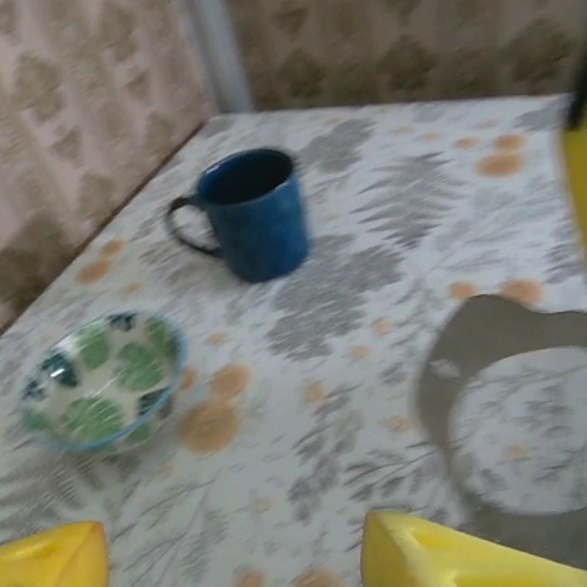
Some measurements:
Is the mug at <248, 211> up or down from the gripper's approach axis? down
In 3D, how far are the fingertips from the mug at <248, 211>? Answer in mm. 376 millimetres
